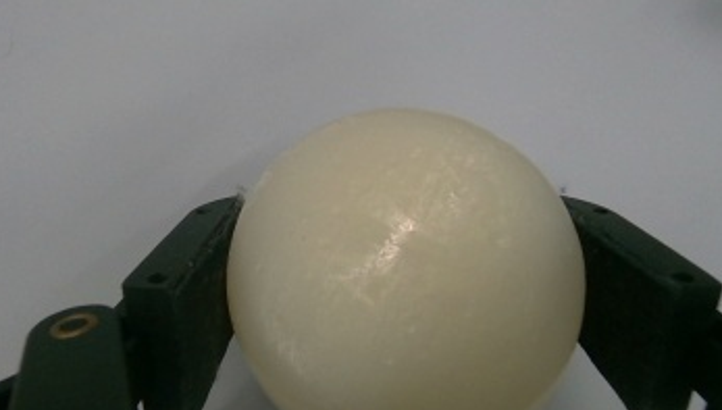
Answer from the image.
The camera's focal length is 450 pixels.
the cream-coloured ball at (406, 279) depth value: 0.070 m
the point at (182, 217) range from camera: 0.124 m
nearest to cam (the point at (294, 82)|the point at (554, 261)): the point at (554, 261)
